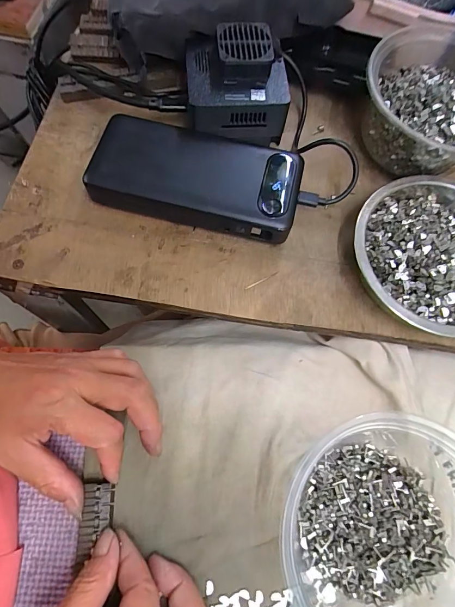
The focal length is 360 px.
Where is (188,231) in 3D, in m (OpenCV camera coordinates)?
(-0.030, -0.056, 0.275)

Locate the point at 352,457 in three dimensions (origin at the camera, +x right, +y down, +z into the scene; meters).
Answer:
(0.087, 0.106, 0.245)

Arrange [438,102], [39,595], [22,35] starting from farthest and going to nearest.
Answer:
1. [22,35]
2. [438,102]
3. [39,595]

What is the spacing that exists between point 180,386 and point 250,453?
6.8 cm

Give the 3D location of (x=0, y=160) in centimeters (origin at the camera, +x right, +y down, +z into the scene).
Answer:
(-77.1, -48.5, 120.6)

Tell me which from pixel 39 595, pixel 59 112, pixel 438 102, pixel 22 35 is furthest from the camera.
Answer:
pixel 22 35

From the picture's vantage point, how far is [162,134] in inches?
10.81

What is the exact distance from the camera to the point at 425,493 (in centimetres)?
24.1

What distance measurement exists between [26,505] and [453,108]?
401 mm

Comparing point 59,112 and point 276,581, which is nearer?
point 276,581

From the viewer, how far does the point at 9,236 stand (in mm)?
265

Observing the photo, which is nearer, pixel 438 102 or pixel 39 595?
pixel 39 595

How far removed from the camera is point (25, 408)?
7.88 inches

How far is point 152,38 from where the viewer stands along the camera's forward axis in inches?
10.99

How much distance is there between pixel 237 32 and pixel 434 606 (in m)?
0.42

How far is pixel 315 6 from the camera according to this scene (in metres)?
0.28

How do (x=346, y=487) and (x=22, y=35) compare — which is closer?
(x=346, y=487)

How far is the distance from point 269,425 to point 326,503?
0.06 m

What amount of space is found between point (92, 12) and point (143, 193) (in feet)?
0.74

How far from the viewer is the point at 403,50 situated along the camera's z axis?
0.28 m

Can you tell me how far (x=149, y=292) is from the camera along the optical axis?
0.26m

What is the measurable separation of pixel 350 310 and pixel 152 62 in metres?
0.26

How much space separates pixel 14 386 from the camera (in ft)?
0.69
